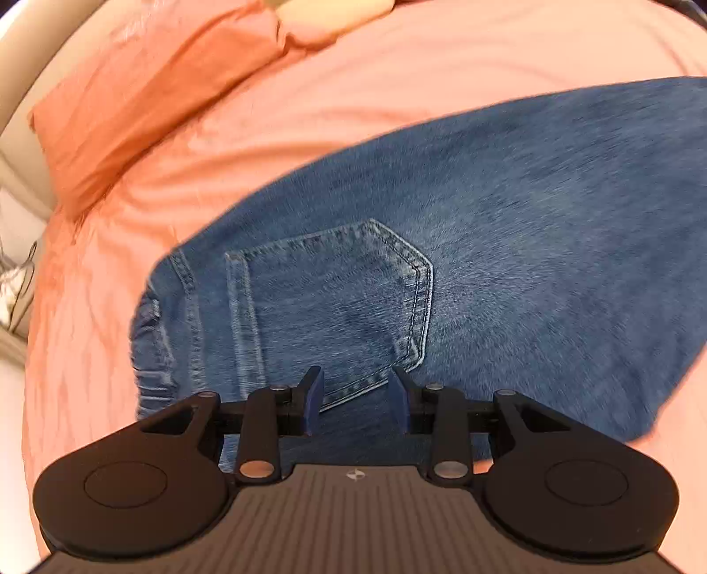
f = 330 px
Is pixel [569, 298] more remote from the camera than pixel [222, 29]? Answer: Nope.
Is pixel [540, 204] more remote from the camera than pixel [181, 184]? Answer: Nope.
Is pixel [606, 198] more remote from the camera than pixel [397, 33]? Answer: Nope.
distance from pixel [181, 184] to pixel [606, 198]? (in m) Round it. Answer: 0.50 metres.
